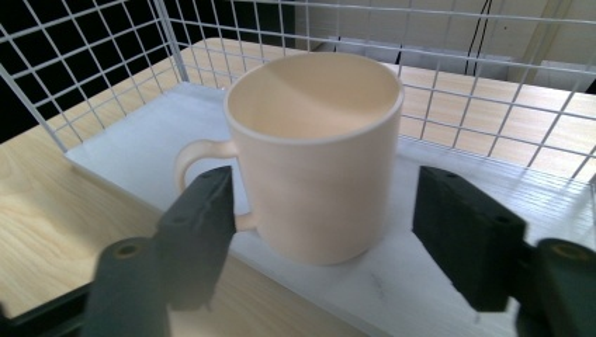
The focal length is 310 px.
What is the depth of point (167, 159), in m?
0.26
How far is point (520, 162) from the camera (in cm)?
23.1
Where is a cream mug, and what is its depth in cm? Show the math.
Location: (314, 104)
Endpoints: (271, 246), (303, 55)
Size in pixels = sqrt((303 - 271)^2 + (246 - 55)^2) = 194 px
Real size ≈ 11.0 cm
Distance from the camera = focal length * real size / size in pixels = 310 * 11.0 / 194 = 17.6 cm
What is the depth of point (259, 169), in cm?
13.4
